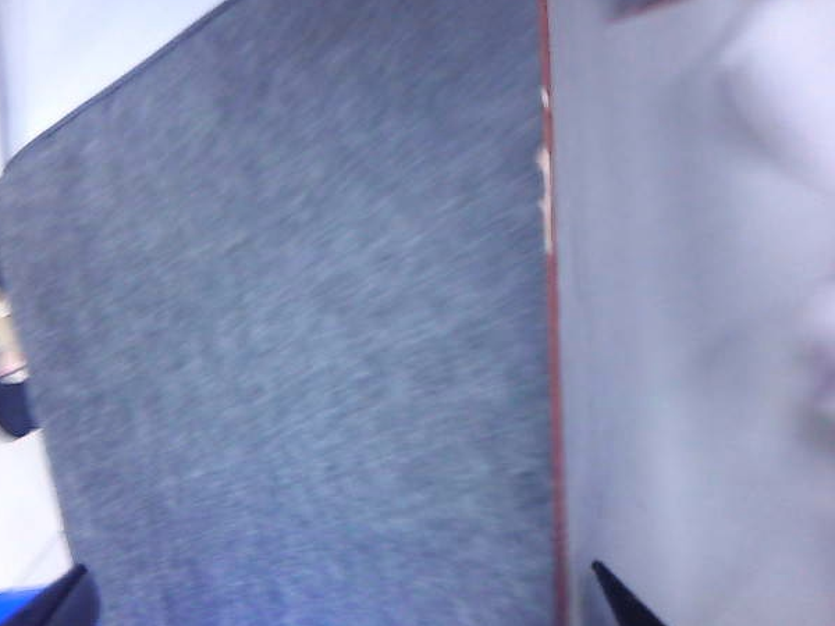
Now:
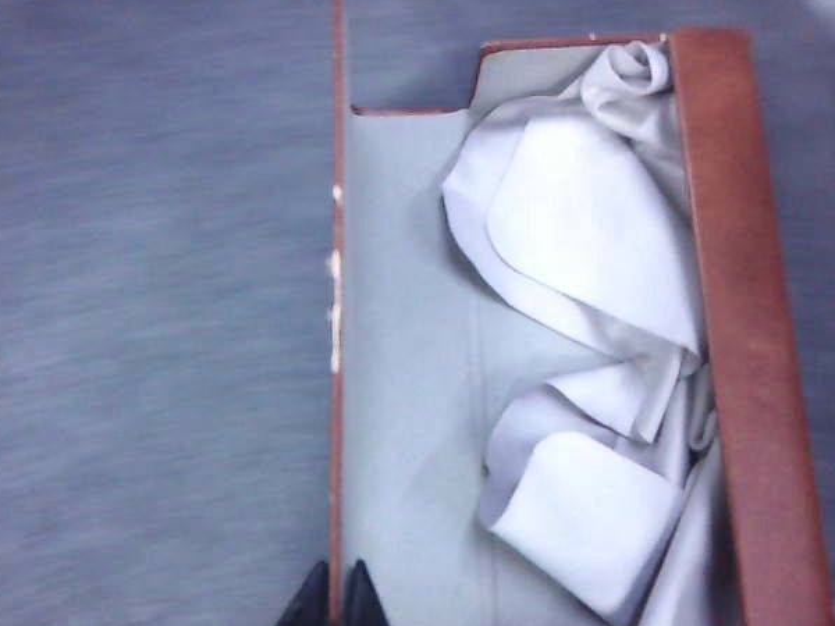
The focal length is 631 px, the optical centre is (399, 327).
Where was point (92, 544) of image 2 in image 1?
[482, 402]
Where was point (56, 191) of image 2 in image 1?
[443, 82]
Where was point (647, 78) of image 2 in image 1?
out of view
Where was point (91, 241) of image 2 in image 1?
[477, 126]
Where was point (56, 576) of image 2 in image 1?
[450, 427]
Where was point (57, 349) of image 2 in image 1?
[447, 228]
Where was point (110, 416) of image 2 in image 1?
[498, 289]
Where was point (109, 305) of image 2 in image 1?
[495, 186]
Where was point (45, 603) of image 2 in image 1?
[440, 449]
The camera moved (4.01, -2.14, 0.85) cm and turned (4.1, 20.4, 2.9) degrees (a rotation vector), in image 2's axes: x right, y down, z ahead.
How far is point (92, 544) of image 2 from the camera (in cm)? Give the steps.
Match in image 1: (482, 402)
Lens distortion: small
Without the rotation = (482, 402) rotated by (-4.1, -20.4, -2.9) degrees = (259, 452)
Disparity in x = 259 - 92 = 167 px
Pixels from centre = 259 - 399 = -140 px
Depth = (focal length * move right - pixels from centre * move ahead) / disparity = (631 * 4.01 - (-140) * 0.85) / 167 = (2530.31 - (-119)) / 167 = 2649.31 / 167 = 15.9 cm
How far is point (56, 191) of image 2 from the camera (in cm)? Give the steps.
Match in image 1: (443, 82)
Lens distortion: small
Without the rotation = (443, 82) rotated by (-4.1, -20.4, -2.9) degrees = (203, 128)
Disparity in x = 203 - 56 = 147 px
Pixels from centre = 203 - 399 = -196 px
Depth = (focal length * move right - pixels from centre * move ahead) / disparity = (631 * 4.01 - (-196) * 0.85) / 147 = (2530.31 - (-166.6)) / 147 = 2696.91 / 147 = 18.3 cm
